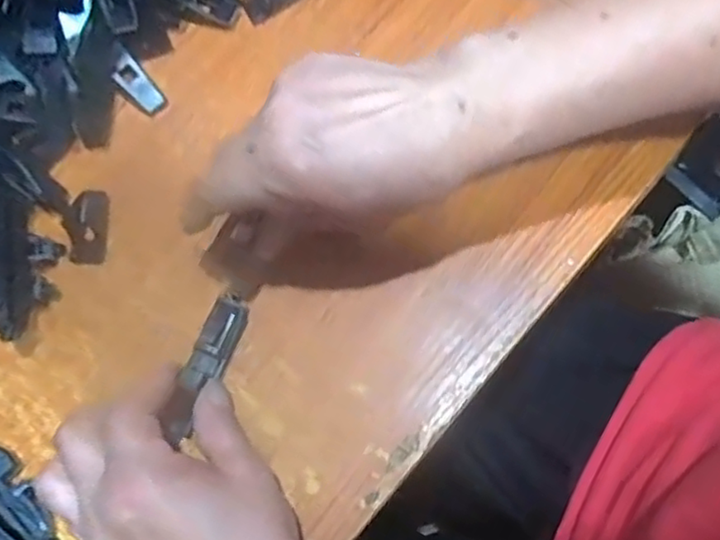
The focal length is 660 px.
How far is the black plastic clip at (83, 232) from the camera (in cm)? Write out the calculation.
Endpoints: (87, 190), (83, 265)
Physical size ≈ 4.2 cm
Size in pixels = √((87 − 83)² + (265 − 190)²) = 75 px
Depth = focal length × physical size ÷ size in pixels = 660 × 4.2 ÷ 75 = 37.0 cm
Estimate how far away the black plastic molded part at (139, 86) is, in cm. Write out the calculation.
Endpoints: (116, 48), (166, 107)
Physical size ≈ 4.5 cm
Size in pixels = √((166 − 116)² + (107 − 48)²) = 77 px
Depth = focal length × physical size ÷ size in pixels = 660 × 4.5 ÷ 77 = 38.6 cm
